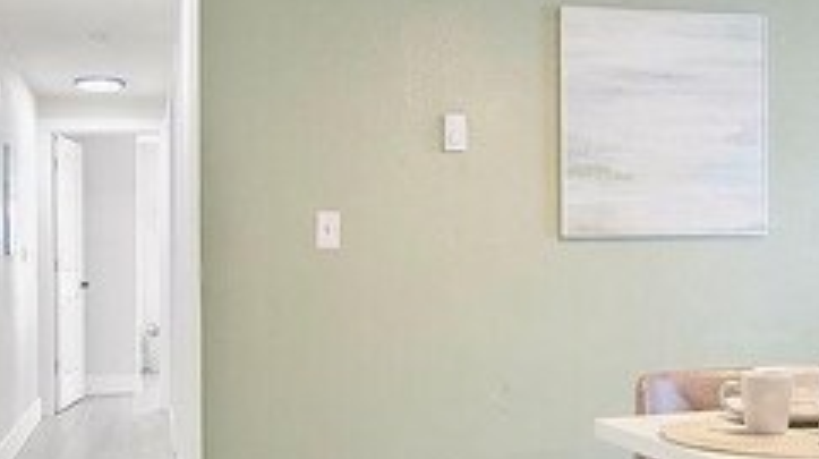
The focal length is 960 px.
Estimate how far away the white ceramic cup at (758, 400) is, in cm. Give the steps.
Opposite edges: (722, 400), (793, 400)
True size ~ 11.4 cm
Size in the image = 793 - 722 = 71 px
Distance = focal length * true size / size in the image = 960 * 11.4 / 71 = 154.1 cm
